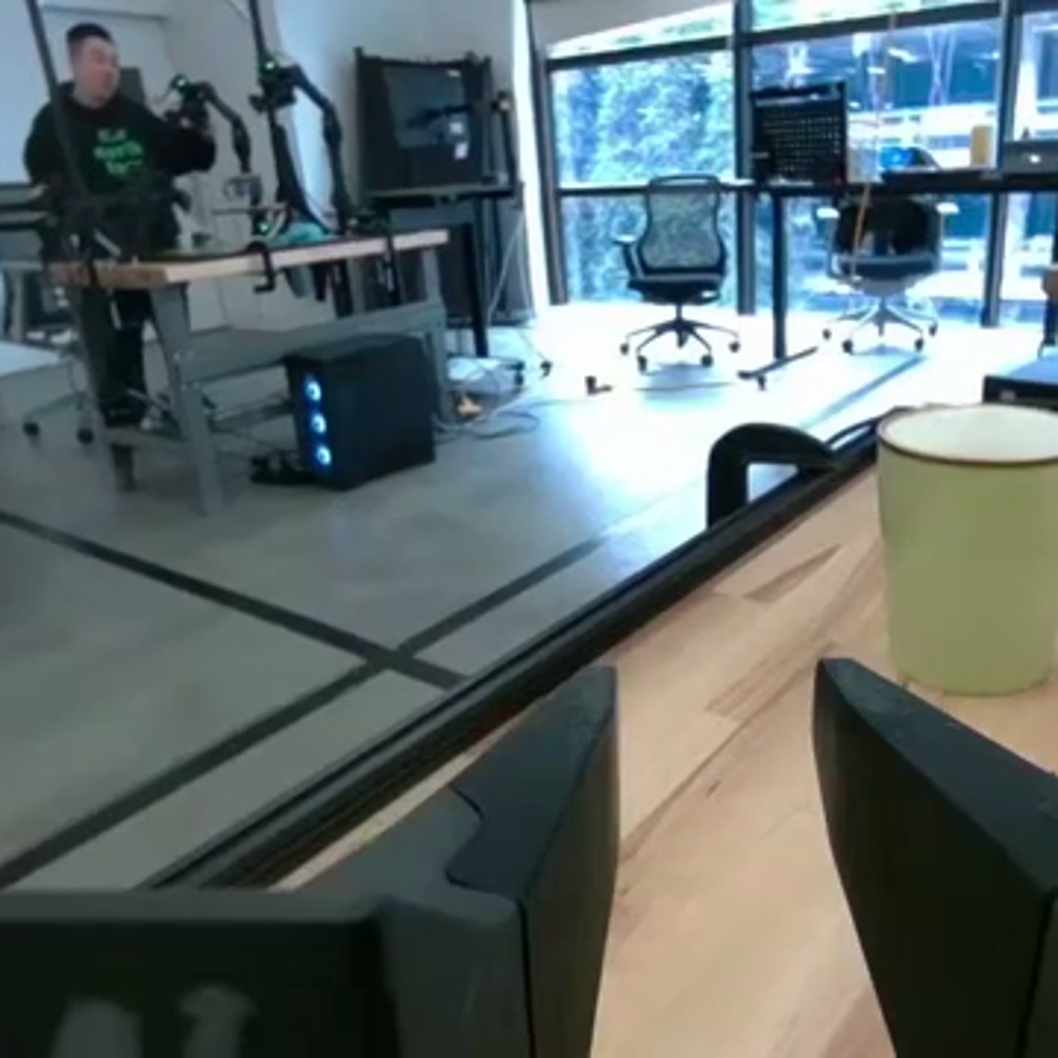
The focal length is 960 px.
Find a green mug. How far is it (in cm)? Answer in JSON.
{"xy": [988, 471], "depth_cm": 39.5}
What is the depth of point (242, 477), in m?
3.595
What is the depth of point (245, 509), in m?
3.279
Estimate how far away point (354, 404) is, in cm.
335.3
